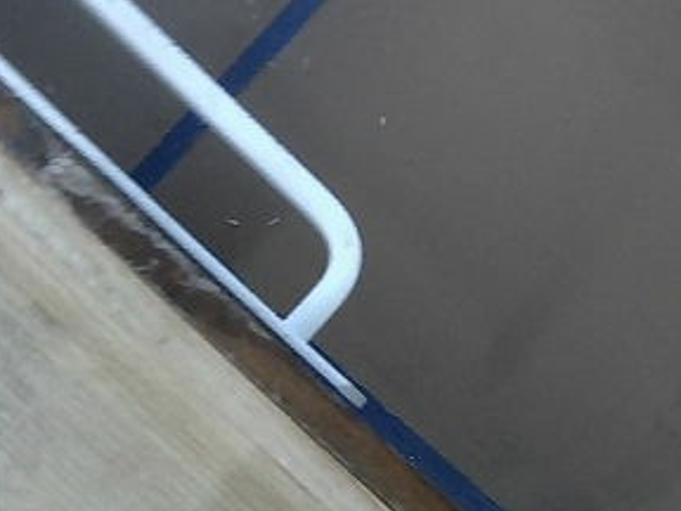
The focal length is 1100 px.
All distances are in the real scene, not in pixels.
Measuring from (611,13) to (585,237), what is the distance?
0.281ft

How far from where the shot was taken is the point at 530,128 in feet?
1.355

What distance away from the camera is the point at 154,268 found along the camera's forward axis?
9.13 inches

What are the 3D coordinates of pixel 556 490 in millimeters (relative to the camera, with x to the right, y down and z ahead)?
(82, 89, 413)

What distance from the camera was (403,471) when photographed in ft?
0.762

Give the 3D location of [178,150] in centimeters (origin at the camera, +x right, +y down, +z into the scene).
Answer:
(-6.0, -3.9, 41.3)

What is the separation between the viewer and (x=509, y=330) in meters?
0.413

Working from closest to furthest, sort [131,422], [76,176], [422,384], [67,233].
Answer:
1. [76,176]
2. [67,233]
3. [131,422]
4. [422,384]

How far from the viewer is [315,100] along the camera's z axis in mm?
413

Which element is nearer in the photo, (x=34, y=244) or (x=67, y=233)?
(x=67, y=233)

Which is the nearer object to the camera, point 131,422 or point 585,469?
point 131,422

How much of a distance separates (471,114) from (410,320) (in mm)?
81

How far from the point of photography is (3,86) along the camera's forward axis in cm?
24.5

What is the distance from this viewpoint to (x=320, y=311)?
263 mm

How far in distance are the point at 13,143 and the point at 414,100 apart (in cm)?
20.2

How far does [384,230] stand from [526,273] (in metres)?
0.056

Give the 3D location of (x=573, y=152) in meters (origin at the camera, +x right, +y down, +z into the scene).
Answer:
(0.088, -0.039, 0.413)

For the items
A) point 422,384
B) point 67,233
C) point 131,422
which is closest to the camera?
point 67,233

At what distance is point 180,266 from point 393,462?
6.1 centimetres

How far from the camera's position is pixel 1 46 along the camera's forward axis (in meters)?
0.411

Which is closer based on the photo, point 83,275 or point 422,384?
point 83,275

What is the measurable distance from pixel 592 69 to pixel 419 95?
66mm

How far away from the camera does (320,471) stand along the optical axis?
0.279 meters
